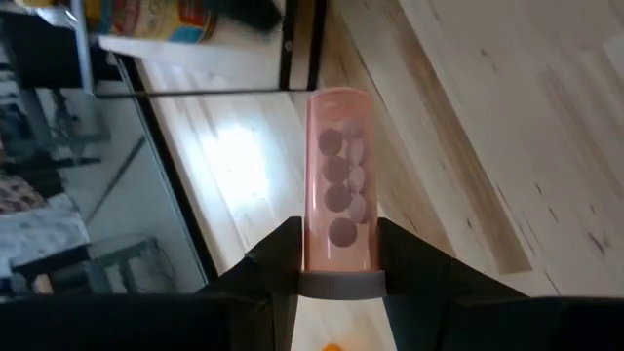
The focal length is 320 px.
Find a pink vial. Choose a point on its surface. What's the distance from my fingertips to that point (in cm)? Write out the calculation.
Where the fingertips would meet: at (343, 233), depth ≈ 11.0 cm
Pink vial: at (341, 191), depth ≈ 9.3 cm
Ahead = object depth - fingertip depth = 9.3 - 11.0 = -1.7 cm
Right of the fingertips ≈ -0.2 cm
Down from the fingertips ≈ -1.5 cm
Total distance = sqrt(ahead^2 + right^2 + down^2) = sqrt((-1.7)^2 + (-0.2)^2 + (-1.5)^2) = 2.3 cm
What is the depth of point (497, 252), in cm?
22.1
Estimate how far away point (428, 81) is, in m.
0.230
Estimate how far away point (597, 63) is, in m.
0.170
